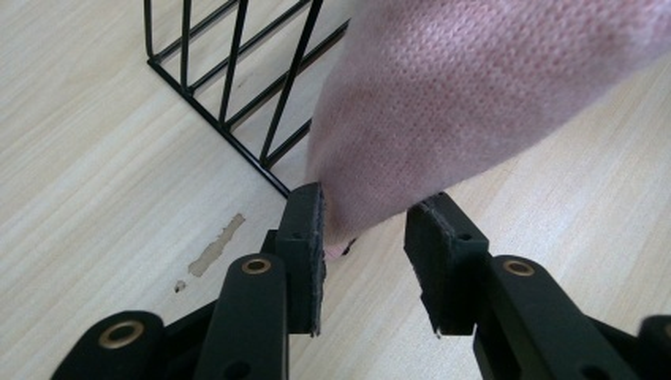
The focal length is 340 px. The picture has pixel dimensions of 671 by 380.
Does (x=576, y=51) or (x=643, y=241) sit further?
(x=643, y=241)

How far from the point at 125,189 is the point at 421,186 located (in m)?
0.17

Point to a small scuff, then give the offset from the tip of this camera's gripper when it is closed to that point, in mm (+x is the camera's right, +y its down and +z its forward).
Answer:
(216,246), offset (-73, 22, 69)

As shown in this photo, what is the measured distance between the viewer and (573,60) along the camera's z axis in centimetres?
5.2

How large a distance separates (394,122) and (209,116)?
0.15m

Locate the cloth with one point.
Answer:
(459, 111)

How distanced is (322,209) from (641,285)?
8.15 inches

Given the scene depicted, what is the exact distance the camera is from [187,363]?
0.06m

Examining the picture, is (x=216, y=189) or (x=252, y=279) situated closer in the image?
(x=252, y=279)

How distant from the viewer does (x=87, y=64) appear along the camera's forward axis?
20.6 centimetres

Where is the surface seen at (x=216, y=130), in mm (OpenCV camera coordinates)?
(-69, -35, 199)

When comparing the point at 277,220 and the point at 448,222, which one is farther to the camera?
the point at 277,220

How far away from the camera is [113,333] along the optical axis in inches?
2.17

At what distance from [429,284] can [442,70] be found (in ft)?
0.17

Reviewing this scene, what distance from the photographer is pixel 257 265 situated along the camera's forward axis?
2.80 inches

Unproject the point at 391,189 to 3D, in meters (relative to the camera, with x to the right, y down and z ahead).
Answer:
(0.014, 0.000, 0.086)

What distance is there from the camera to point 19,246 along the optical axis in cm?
17.8

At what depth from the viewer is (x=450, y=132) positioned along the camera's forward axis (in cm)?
6.9

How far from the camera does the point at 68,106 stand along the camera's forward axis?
0.20 meters
